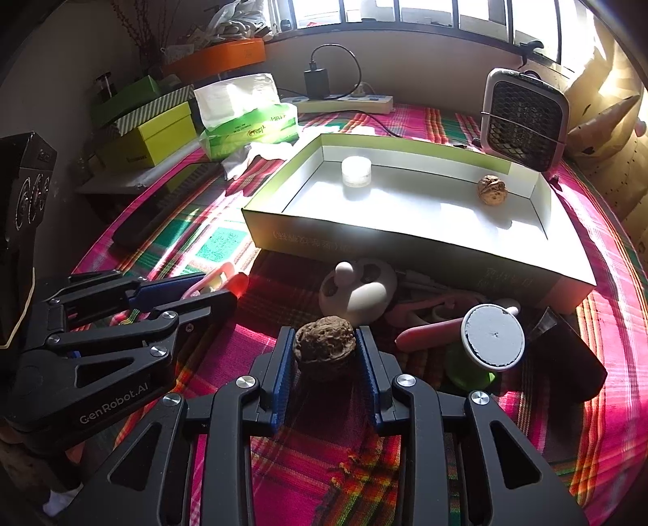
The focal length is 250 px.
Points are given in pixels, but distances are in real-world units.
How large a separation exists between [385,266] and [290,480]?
0.394 feet

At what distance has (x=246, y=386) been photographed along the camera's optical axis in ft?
0.248

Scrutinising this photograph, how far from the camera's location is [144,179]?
1.171 feet

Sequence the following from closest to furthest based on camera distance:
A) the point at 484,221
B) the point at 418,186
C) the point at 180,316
the point at 180,316 → the point at 484,221 → the point at 418,186

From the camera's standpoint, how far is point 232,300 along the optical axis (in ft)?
0.463

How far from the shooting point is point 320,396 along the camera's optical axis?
4.40 inches

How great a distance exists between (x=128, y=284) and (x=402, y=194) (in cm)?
22.1

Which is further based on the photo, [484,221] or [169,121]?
[169,121]

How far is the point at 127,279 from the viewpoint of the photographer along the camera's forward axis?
120mm

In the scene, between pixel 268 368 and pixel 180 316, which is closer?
pixel 268 368

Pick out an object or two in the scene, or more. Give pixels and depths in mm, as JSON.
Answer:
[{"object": "walnut", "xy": [324, 348], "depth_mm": 101}, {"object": "plaid bench", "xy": [370, 479], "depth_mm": 82}, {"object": "open box", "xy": [405, 234], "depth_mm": 122}, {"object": "grey-capped spool", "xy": [493, 337], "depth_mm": 86}]

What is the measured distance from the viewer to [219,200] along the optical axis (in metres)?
0.242

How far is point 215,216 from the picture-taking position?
0.731 ft

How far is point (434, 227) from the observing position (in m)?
0.174

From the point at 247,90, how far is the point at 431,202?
0.296 metres

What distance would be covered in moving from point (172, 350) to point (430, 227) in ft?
0.595

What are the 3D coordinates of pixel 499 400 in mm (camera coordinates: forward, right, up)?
(92, 92, -67)

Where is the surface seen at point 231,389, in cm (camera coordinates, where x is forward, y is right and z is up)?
(7.3, -3.0, -3.9)
